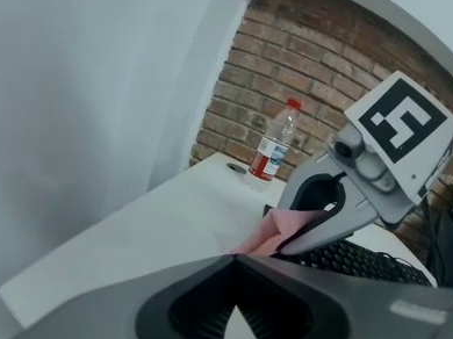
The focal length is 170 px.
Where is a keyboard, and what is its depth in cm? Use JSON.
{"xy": [345, 258], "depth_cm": 22.6}
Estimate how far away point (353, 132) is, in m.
0.134
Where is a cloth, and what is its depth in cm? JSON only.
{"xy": [280, 224], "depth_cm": 14.5}
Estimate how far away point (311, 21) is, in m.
0.450
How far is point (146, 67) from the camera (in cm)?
31.8
